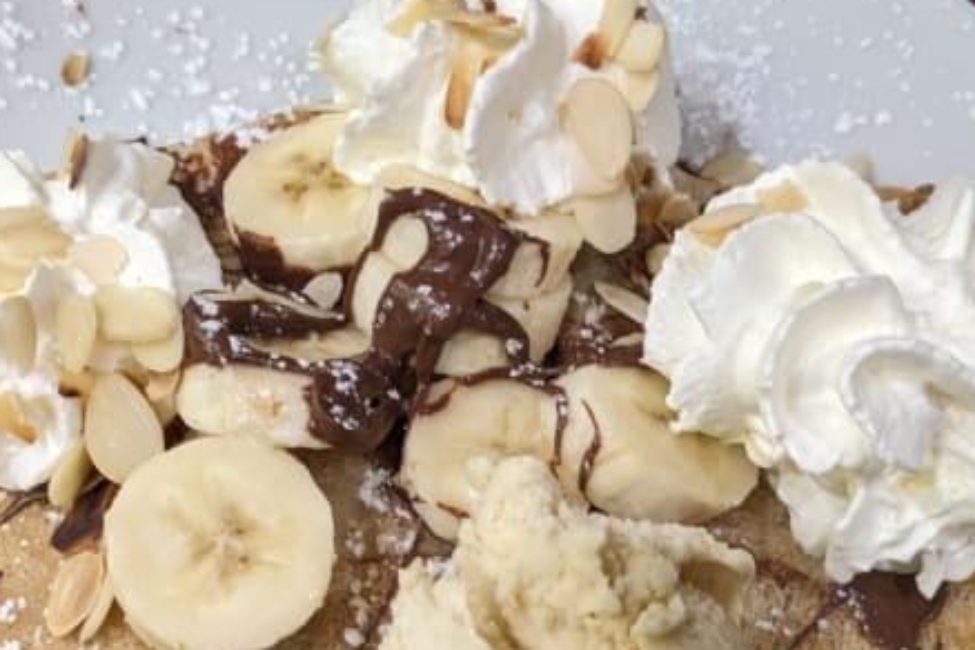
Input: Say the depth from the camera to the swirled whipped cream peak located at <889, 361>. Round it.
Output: Estimated at 31 cm.
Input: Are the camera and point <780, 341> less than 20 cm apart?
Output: No.
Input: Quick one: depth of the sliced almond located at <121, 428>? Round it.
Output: Around 33 cm.
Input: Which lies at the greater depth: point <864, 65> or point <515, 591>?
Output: It would be point <864, 65>.
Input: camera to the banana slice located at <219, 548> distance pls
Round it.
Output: The depth is 32 cm.
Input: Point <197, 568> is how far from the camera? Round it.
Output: I'd estimate 32 cm.
